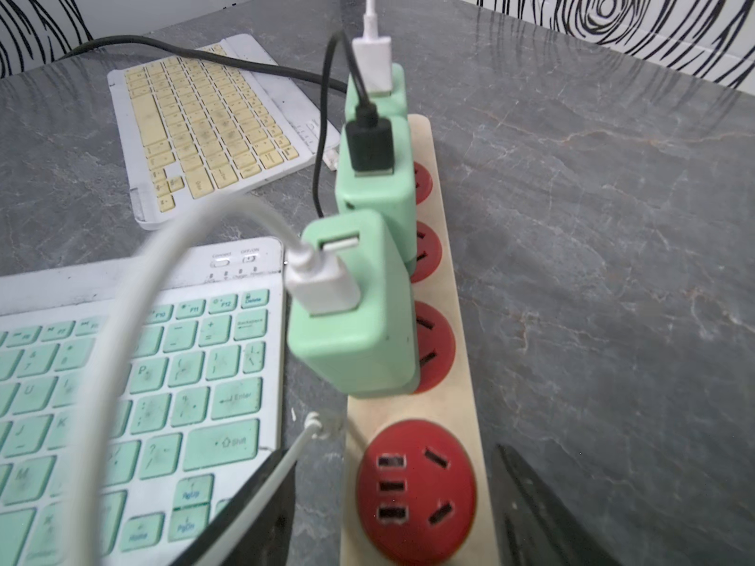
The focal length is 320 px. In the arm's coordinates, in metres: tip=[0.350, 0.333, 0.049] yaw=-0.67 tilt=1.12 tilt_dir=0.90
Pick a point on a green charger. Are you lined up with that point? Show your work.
Green charger: pixel (356, 346)
Where the gripper would land if lowered straight down: (394, 463)
Offset right in the picture ≈ -0.009 m
Offset up in the picture ≈ 0.015 m
Picture right, in the arm's axes = (cos(yaw), sin(yaw)) = (cos(-0.67), sin(-0.67)) = (0.784, -0.621)
Picture up, in the arm's axes = (-sin(yaw), cos(yaw)) = (0.621, 0.784)
Move = offset right × picture right + offset up × picture up = -0.009 × (0.784, -0.621) + 0.015 × (0.621, 0.784) = (0.002, 0.017) m
New position = tip + move = (0.350, 0.333) + (0.002, 0.017) = (0.352, 0.350) m
Length of the move = √(0.002² + 0.017²) = 0.017 m
Lined up (within 0.02 m)? 0.017 < 0.02, so yes
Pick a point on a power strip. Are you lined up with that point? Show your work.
Power strip: pixel (444, 405)
Where the gripper would land if lowered straight down: (394, 463)
Offset right in the picture ≈ 0.018 m
Offset up in the picture ≈ 0.016 m
Picture right, in the arm's axes = (cos(yaw), sin(yaw)) = (cos(-0.67), sin(-0.67)) = (0.784, -0.621)
Picture up, in the arm's axes = (-sin(yaw), cos(yaw)) = (0.621, 0.784)
Move = offset right × picture right + offset up × picture up = 0.018 × (0.784, -0.621) + 0.016 × (0.621, 0.784) = (0.024, 0.001) m
New position = tip + move = (0.350, 0.333) + (0.024, 0.001) = (0.374, 0.334) m
Length of the move = √(0.024² + 0.001²) = 0.024 m
Lined up (within 0.02 m)? 0.024 ≥ 0.02, so no
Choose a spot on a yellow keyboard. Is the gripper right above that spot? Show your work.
Yellow keyboard: pixel (208, 126)
Where the gripper would land if lowered straight down: (394, 463)
Offset right in the picture ≈ -0.154 m
Offset up in the picture ≈ 0.234 m
Picture right, in the arm's axes = (cos(yaw), sin(yaw)) = (cos(-0.67), sin(-0.67)) = (0.784, -0.621)
Picture up, in the arm's axes = (-sin(yaw), cos(yaw)) = (0.621, 0.784)
Move = offset right × picture right + offset up × picture up = -0.154 × (0.784, -0.621) + 0.234 × (0.621, 0.784) = (0.025, 0.279) m
New position = tip + move = (0.350, 0.333) + (0.025, 0.279) = (0.375, 0.612) m
Length of the move = √(0.025² + 0.279²) = 0.280 m
Lined up (within 0.02 m)? 0.280 ≥ 0.02, so no
